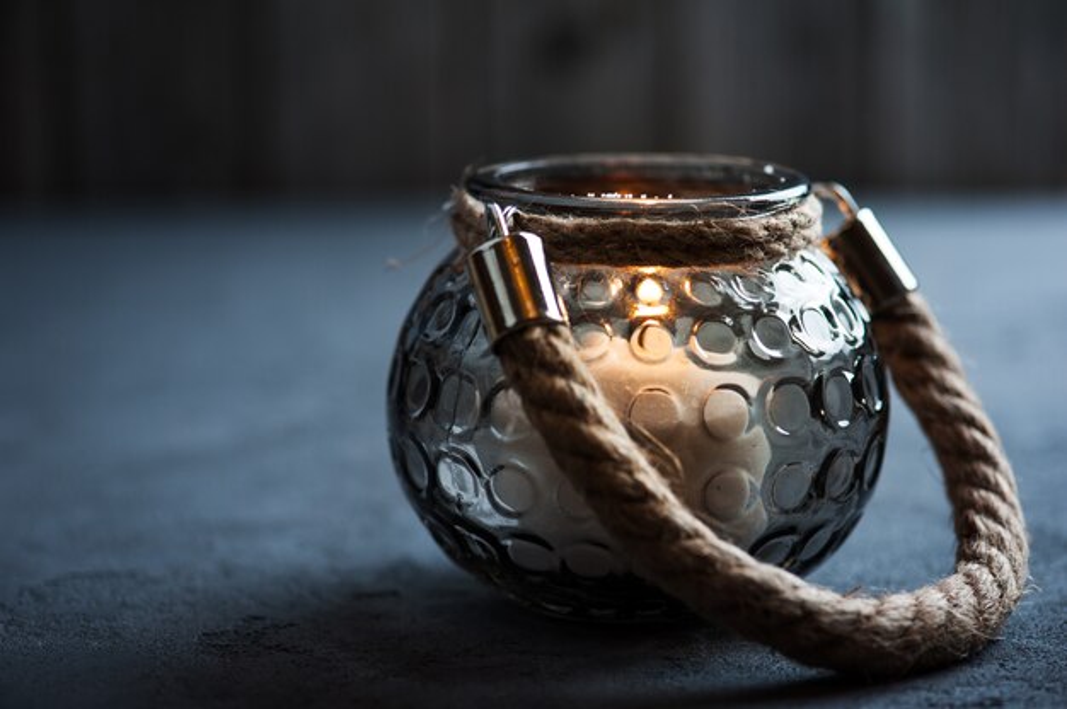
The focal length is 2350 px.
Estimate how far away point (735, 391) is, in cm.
58.0
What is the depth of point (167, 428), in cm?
86.4
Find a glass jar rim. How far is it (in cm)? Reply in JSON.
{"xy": [641, 171], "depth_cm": 67.8}
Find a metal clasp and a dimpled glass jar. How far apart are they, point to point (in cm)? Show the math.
Metal clasp: at (512, 278), depth ≈ 56.4 cm
Dimpled glass jar: at (665, 375), depth ≈ 57.8 cm
Difference in the image plane ≈ 4.4 cm
Depth difference = 57.8 - 56.4 = 1.4 cm
Total distance = sqrt(difference in the image plane^2 + depth difference^2) = sqrt(4.4^2 + 1.4^2) = 4.6 cm
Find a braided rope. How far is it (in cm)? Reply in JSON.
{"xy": [767, 585], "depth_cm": 55.3}
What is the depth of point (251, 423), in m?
0.873
